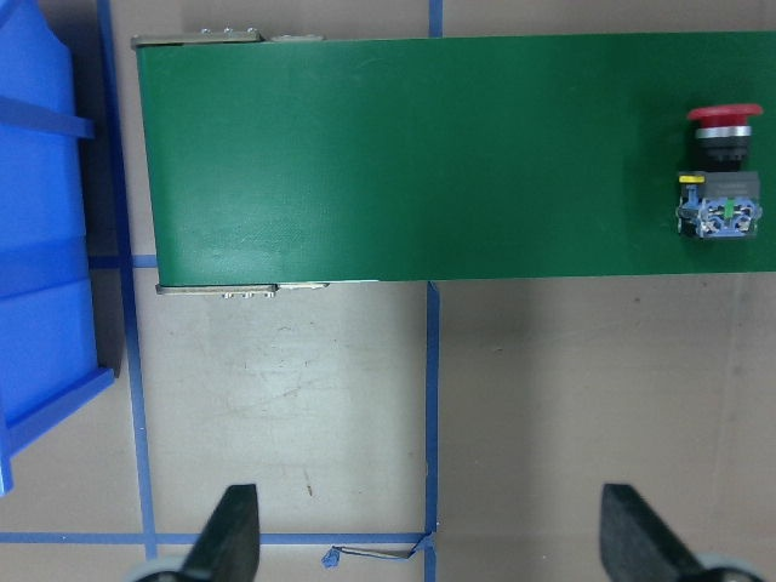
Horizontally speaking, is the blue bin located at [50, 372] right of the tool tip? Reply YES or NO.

NO

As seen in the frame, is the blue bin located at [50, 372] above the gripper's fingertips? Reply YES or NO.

YES

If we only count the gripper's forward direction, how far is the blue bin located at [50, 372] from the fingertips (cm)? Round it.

22 cm

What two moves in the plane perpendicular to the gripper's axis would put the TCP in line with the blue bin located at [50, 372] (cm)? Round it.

25 cm left, 2 cm down

